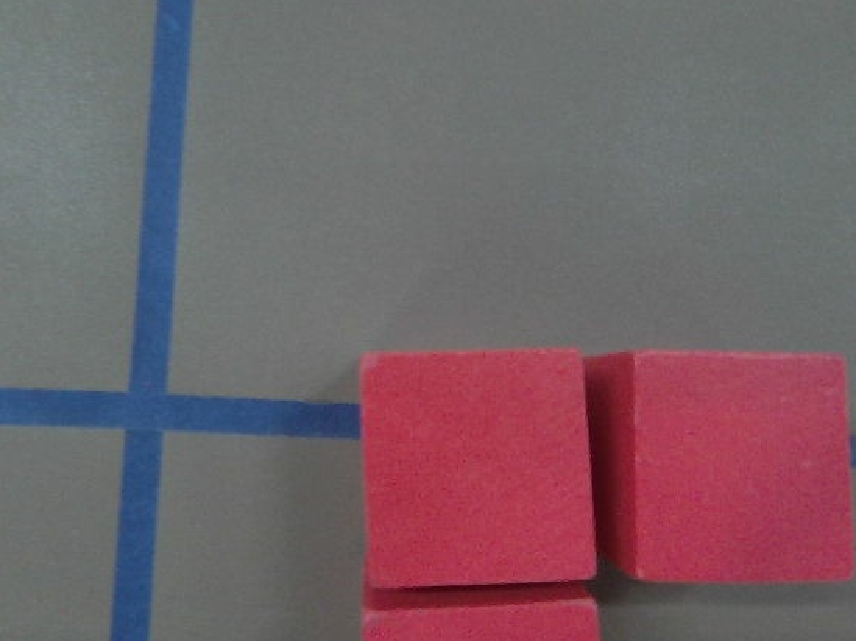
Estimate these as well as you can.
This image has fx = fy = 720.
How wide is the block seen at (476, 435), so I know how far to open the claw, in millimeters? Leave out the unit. 48
